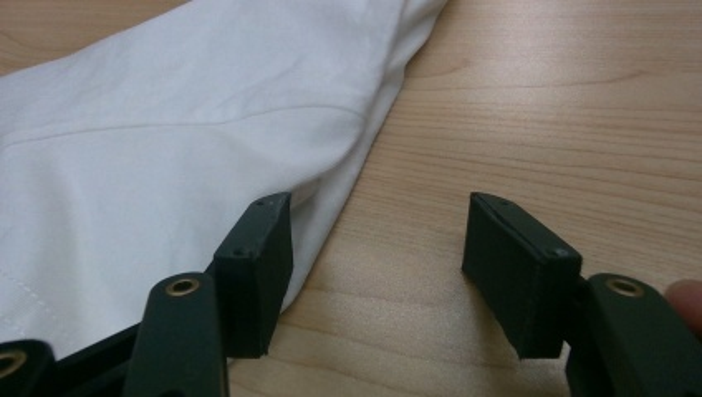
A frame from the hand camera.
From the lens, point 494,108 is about 13.8 centimeters away.
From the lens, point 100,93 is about 16.7 centimeters away.
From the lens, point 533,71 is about 14.5 centimeters away.
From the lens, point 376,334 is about 10.0 centimeters away.
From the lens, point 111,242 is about 10.5 centimeters away.
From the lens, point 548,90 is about 13.8 centimeters away.
